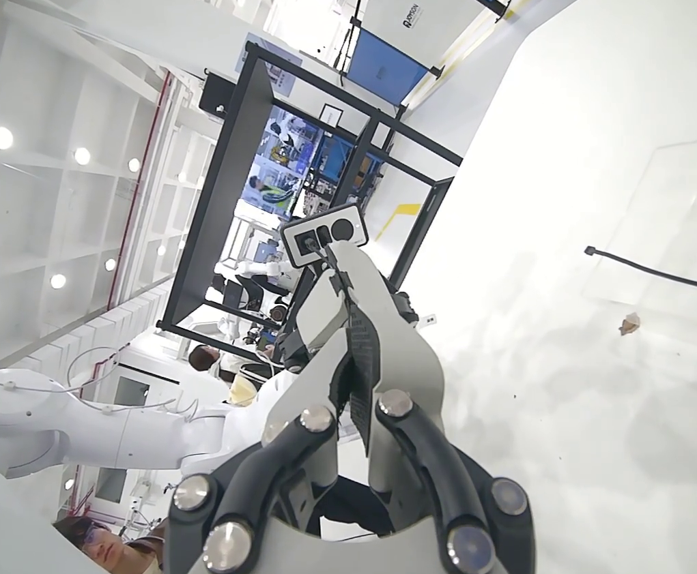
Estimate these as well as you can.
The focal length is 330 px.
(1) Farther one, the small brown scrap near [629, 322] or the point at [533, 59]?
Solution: the point at [533, 59]
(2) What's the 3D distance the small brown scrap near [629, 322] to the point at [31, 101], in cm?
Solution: approx. 399.6 cm
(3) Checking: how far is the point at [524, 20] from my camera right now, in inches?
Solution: approx. 94.4 in
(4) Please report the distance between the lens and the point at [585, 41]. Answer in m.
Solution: approx. 0.363 m
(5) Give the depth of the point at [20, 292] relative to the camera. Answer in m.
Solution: approx. 3.073 m
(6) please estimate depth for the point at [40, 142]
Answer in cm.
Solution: approx. 285.9 cm
